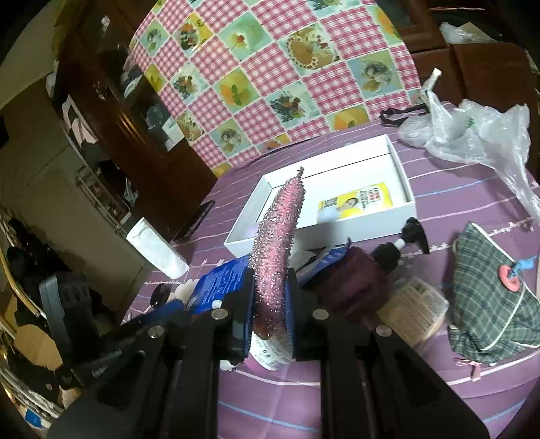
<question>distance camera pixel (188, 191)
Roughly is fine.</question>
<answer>96 centimetres</answer>
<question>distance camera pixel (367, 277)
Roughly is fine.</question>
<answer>14 centimetres</answer>
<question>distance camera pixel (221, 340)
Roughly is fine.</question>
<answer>7 centimetres</answer>
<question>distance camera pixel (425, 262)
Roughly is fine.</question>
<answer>15 centimetres</answer>
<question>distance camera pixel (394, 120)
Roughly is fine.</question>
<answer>35 centimetres</answer>
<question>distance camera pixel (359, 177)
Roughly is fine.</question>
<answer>31 centimetres</answer>
